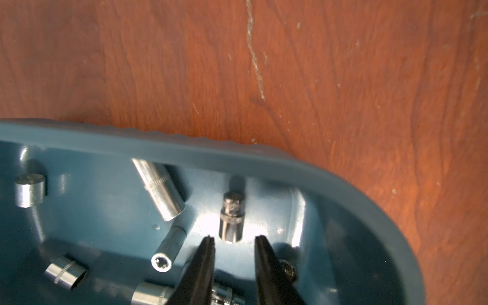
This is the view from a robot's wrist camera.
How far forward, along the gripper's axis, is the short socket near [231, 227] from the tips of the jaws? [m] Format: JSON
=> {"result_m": 0.019}
